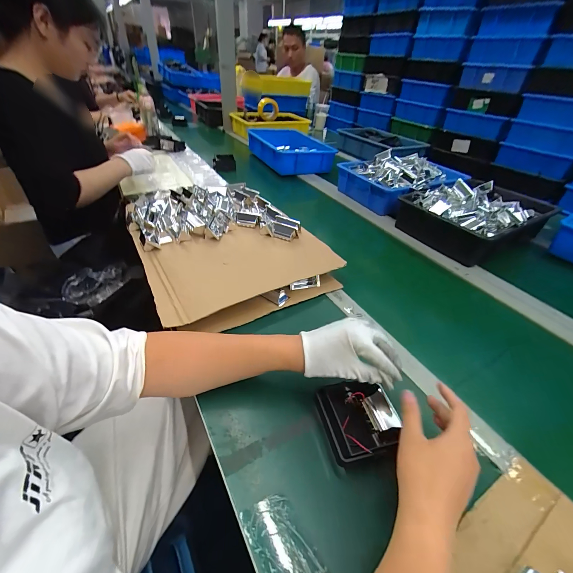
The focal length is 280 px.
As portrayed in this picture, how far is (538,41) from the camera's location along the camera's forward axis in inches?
41.57

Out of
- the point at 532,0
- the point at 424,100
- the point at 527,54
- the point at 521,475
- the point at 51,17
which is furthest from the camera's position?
the point at 424,100

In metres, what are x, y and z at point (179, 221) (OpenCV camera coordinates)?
(-0.244, -0.148, 0.635)

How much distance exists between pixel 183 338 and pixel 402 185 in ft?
2.759

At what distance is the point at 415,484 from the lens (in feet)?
0.809

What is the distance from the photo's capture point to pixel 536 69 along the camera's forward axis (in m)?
1.027

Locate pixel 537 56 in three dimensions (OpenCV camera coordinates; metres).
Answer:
(0.929, -0.849, 1.026)

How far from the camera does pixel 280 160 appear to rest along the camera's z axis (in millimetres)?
1182

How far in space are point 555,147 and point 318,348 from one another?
134.1 centimetres

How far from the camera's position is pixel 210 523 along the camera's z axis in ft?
2.475

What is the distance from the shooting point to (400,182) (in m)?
0.926

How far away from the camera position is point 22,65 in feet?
2.265

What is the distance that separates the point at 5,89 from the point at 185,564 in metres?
1.221

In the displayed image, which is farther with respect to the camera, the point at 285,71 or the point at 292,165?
the point at 285,71

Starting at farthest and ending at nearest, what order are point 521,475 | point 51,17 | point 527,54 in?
point 527,54, point 51,17, point 521,475

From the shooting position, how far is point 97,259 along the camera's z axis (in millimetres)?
918

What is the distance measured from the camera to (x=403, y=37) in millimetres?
1426

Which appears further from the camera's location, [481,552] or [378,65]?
[378,65]

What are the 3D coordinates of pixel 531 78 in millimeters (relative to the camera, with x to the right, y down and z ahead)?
(921, -782, 1041)

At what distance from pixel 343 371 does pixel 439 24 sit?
1.791 metres

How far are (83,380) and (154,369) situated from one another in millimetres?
84

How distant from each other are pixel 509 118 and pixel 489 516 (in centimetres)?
142.5

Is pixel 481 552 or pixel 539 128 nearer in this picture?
pixel 481 552
